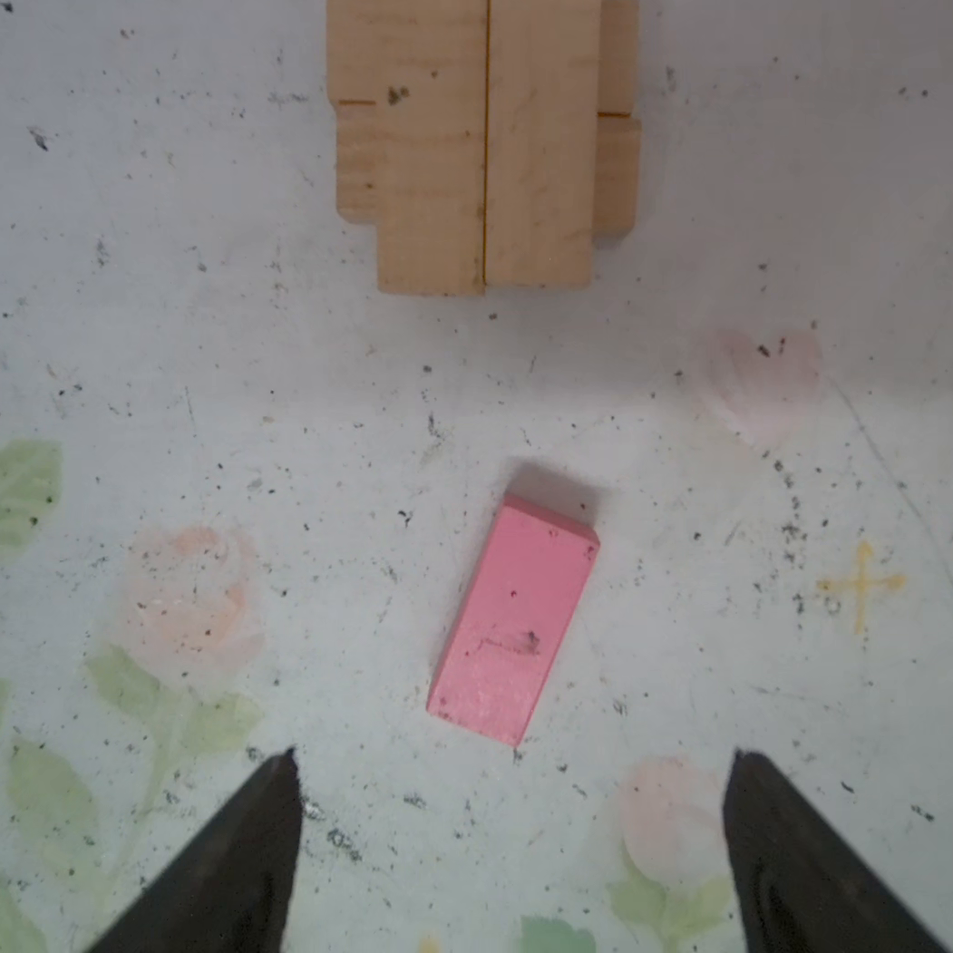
Q1. The pink block at column 514, row 623: how wide? In cm, please.
A1. 2.9 cm

Q2. What's the biggest dimension of the pink block at column 514, row 623? In cm, please.
A2. 6.2 cm

Q3. For the log: distance between the pink block at column 514, row 623 and the tower at column 484, row 97? In cm, please.
A3. 12.2 cm

